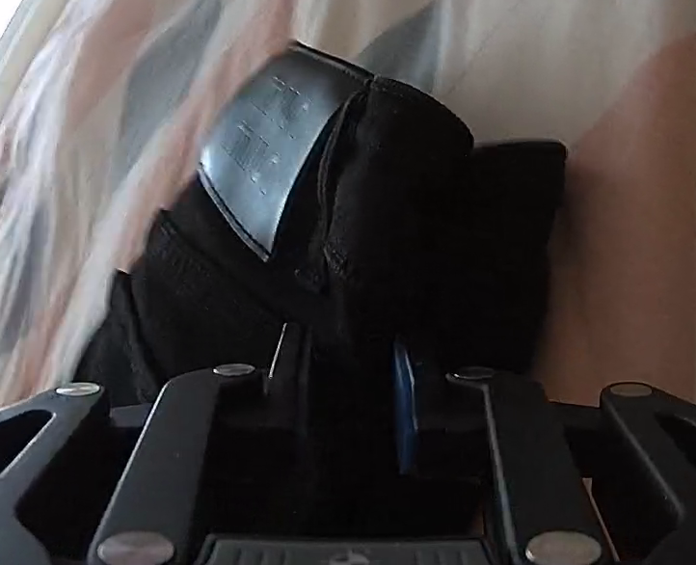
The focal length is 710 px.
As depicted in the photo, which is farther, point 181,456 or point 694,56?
point 694,56

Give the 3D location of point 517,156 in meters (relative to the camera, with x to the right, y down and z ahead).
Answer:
(0.036, -0.026, 0.149)

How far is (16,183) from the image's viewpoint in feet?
3.37

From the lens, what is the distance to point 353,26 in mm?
300

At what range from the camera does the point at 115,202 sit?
0.47 metres

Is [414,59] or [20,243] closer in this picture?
[414,59]

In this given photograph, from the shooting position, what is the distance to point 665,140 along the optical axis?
15.5 cm

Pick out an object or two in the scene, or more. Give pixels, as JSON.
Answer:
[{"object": "black trousers", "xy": [359, 199]}, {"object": "dark leather label", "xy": [278, 152]}]

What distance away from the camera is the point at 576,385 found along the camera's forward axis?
15.9 cm

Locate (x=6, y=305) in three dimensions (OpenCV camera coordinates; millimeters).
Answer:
(-342, 32, 666)

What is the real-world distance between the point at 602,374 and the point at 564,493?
94 mm

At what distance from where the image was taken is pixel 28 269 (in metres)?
0.64

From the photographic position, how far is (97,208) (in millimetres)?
539

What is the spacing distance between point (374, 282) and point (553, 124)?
0.256 ft

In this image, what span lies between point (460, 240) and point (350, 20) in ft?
0.63

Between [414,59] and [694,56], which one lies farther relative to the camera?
[414,59]

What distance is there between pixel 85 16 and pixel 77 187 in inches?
26.83

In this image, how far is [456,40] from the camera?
238 mm
